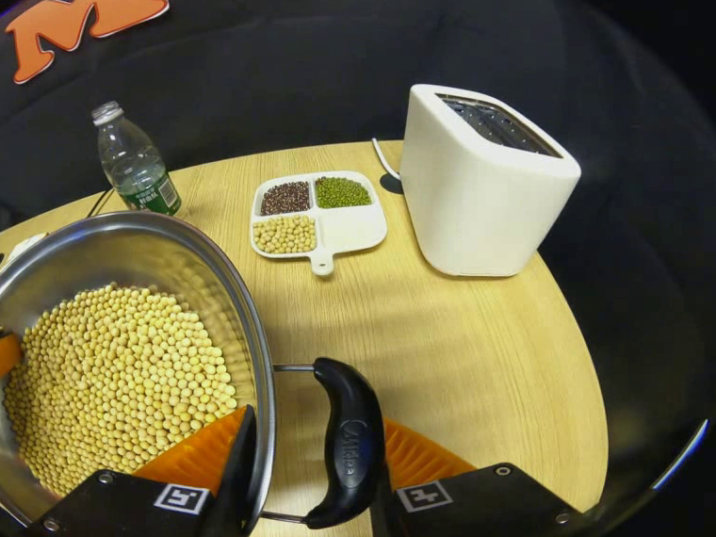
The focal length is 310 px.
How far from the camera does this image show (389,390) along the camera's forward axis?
22.6cm

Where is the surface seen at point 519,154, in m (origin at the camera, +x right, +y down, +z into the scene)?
(0.122, -0.093, 0.185)

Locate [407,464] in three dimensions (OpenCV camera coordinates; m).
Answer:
(0.021, 0.074, 0.082)

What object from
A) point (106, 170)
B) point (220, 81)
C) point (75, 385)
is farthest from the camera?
point (220, 81)

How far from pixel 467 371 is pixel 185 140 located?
606mm

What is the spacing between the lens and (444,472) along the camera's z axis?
0.245ft

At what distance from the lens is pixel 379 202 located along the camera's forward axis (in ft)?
1.16

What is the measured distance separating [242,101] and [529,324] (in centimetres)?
56.4

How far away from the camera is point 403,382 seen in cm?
23.1

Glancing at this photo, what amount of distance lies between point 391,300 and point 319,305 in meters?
0.07

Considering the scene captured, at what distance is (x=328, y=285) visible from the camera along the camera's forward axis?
29.1 centimetres

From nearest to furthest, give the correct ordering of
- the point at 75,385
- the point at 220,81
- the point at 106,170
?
1. the point at 75,385
2. the point at 106,170
3. the point at 220,81

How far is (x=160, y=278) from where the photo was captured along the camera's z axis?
175 millimetres

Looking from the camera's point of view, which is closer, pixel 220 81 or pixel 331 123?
pixel 220 81

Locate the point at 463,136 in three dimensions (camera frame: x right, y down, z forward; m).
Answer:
(0.082, -0.109, 0.196)

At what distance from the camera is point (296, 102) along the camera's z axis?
1.509 ft

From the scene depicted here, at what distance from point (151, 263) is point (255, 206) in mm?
200

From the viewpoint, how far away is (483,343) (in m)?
0.26

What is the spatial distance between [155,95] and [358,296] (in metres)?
0.51

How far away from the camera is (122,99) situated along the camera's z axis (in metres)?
0.33

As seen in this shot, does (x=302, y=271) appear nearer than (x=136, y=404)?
No

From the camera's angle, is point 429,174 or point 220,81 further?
point 220,81

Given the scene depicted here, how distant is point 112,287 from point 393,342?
0.24 metres
